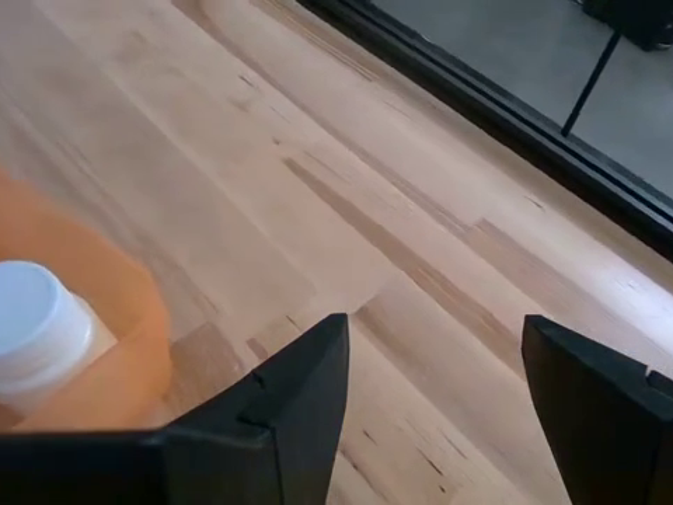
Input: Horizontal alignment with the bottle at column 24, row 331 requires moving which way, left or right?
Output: Left
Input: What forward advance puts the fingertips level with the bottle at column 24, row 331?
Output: About 0.9 in
